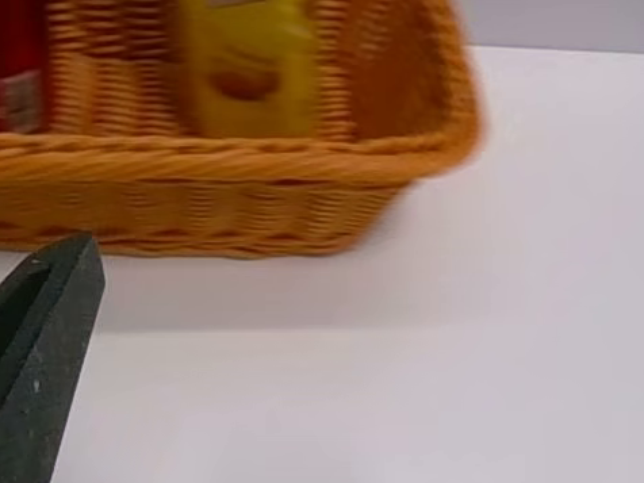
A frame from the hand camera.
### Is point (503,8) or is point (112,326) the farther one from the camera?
Point (503,8)

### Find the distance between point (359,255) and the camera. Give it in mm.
Around 430mm

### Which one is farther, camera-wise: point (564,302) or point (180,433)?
Point (564,302)

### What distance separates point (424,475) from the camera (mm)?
Around 347mm

